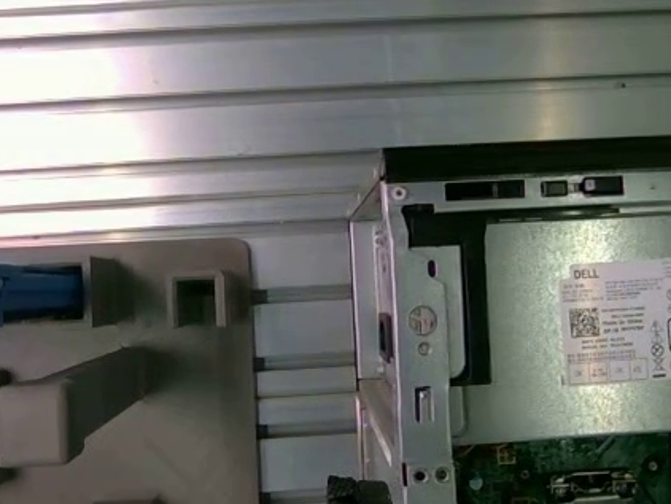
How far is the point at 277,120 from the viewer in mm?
378

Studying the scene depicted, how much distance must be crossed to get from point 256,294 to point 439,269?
187 mm

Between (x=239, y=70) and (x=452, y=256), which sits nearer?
(x=452, y=256)

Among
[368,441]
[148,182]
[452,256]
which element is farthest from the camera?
[148,182]

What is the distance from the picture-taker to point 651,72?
15.34 inches

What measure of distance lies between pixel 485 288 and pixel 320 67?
0.723ft

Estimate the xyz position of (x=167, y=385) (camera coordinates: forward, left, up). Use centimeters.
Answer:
(36.2, 9.8, -7.8)

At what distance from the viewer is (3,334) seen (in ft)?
1.175

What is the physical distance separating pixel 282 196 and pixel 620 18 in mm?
236

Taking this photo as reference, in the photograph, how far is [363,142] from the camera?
0.379 meters

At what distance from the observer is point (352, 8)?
38.3 centimetres

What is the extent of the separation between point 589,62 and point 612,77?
1.7cm

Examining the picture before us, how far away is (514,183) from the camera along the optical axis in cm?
21.0

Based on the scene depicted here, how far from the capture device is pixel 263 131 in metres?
0.377

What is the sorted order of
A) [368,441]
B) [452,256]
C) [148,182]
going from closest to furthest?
[452,256], [368,441], [148,182]

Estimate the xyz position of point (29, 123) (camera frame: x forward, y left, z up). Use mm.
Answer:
(371, 183, 77)

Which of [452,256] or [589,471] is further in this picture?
[589,471]

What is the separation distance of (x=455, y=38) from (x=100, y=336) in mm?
276

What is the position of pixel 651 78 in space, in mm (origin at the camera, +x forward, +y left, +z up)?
(390, -194, 107)

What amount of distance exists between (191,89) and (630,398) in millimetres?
287

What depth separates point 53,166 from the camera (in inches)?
14.59

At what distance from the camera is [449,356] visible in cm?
20.4

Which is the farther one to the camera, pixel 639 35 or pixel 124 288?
pixel 639 35
